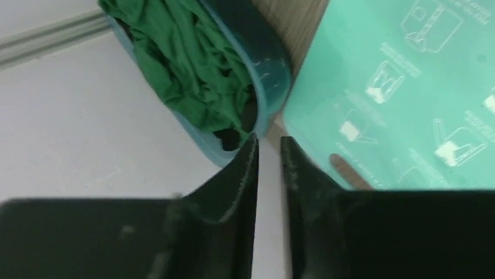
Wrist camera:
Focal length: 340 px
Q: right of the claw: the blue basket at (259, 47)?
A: no
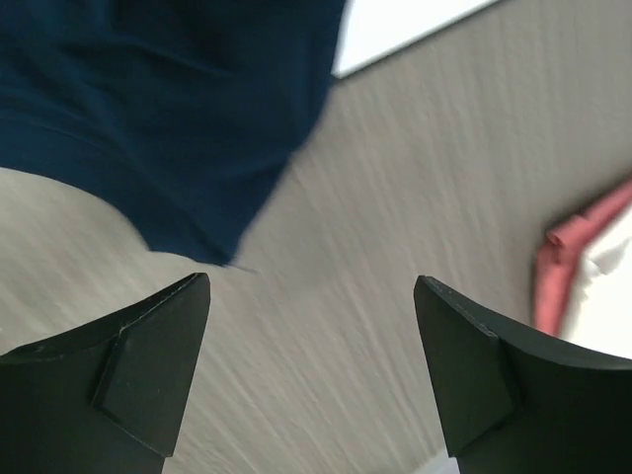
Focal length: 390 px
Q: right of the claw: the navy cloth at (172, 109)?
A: no
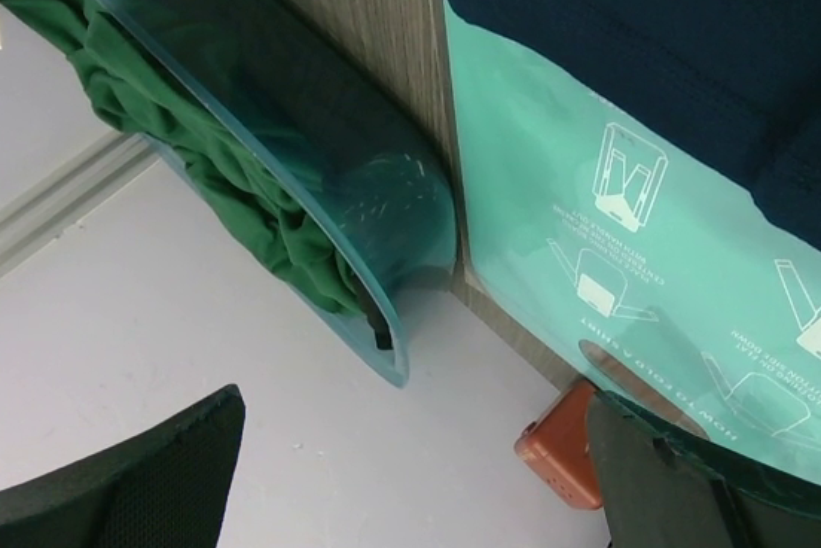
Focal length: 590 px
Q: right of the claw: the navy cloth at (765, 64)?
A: yes
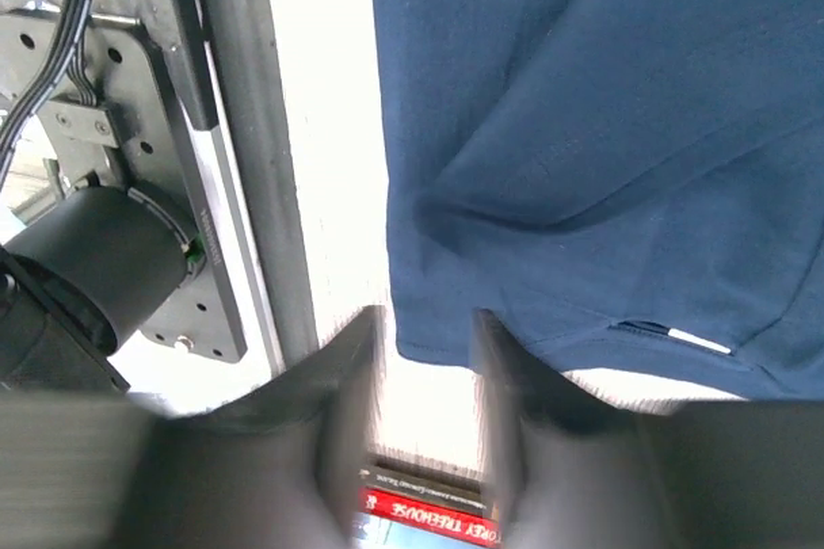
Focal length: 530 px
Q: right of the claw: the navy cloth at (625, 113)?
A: yes
